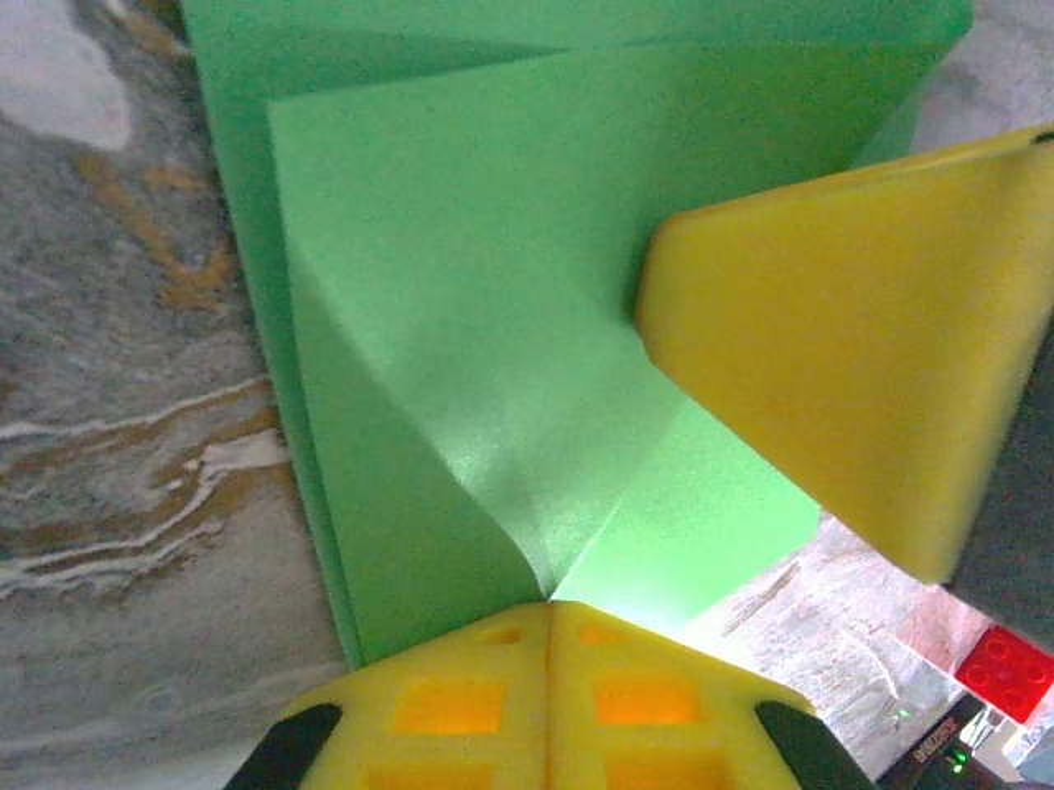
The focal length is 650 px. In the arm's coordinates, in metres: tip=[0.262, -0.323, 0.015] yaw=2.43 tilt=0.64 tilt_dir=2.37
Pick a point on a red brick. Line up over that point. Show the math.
Red brick: at (1008, 670)
Where the gripper would land: (539, 633)
Gap right in the image ≈ 0.269 m
Gap up in the image ≈ -0.189 m
Image right, in the arm's axes = (cos(yaw), sin(yaw)) = (cos(2.43), sin(2.43)) = (-0.757, 0.653)
Image up, in the arm's axes = (-sin(yaw), cos(yaw)) = (-0.653, -0.757)
Move = gap right × image right + gap up × image up = 0.269 × (-0.757, 0.653) + (-0.189) × (-0.653, -0.757) = (-0.080, 0.319) m
New position = tip + move = (0.262, -0.323) + (-0.080, 0.319) = (0.182, -0.004) m
Length of the move = √((-0.080)² + 0.319²) = 0.329 m
Lined up before moving (within 0.02 m)? 0.329 ≥ 0.02, so no
